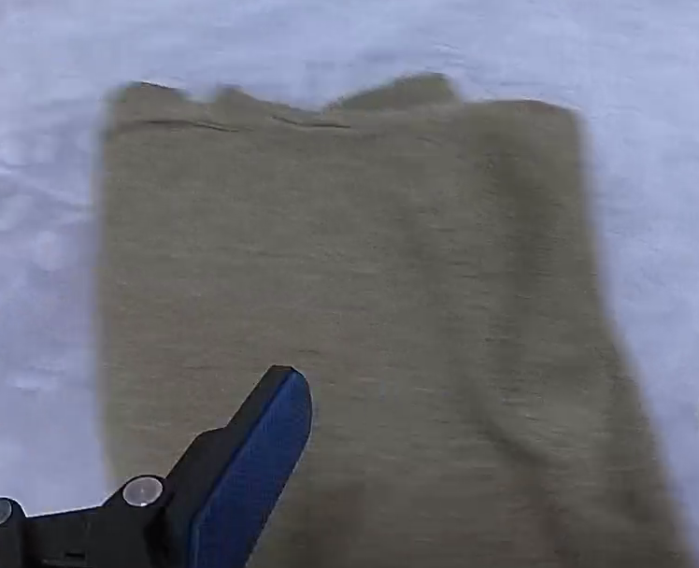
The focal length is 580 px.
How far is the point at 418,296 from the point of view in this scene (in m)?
0.227

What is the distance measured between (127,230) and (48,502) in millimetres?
131

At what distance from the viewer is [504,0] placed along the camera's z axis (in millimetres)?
310

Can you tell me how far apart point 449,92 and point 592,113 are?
3.25 inches

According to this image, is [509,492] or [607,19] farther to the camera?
[607,19]

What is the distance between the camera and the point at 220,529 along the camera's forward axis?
3.27 inches

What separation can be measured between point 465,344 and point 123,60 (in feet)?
0.830

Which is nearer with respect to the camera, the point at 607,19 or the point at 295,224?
the point at 295,224

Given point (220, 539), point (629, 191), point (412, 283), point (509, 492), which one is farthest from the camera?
point (629, 191)

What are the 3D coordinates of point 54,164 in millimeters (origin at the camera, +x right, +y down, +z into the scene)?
(-168, -58, 286)

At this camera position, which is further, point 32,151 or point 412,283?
point 32,151

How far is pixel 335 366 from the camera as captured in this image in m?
0.219

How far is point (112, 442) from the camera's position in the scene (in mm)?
217

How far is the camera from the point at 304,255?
0.785 feet

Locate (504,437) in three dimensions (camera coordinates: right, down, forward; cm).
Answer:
(5.4, 5.7, 19.9)

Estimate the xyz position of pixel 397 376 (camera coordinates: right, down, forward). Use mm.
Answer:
(17, 35, 214)

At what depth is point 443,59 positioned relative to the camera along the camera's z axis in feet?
0.980

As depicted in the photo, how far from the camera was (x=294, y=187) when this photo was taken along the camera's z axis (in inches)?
9.88

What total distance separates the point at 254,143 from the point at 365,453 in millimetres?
145

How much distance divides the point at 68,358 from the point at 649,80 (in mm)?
352

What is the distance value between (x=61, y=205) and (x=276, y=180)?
126 mm

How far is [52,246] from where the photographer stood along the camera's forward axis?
0.894 feet

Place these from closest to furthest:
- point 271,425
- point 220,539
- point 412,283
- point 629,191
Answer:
1. point 220,539
2. point 271,425
3. point 412,283
4. point 629,191
